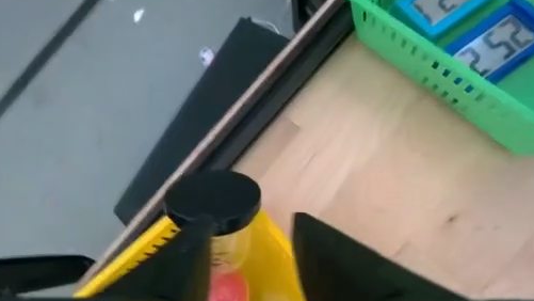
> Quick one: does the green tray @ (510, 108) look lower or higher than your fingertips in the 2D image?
Higher
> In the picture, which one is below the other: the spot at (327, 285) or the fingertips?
The spot at (327, 285)
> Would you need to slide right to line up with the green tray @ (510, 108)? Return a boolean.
True
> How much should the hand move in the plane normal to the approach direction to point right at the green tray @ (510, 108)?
13.0 centimeters to the right, then 2.4 centimeters up
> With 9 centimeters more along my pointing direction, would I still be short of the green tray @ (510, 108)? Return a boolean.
False
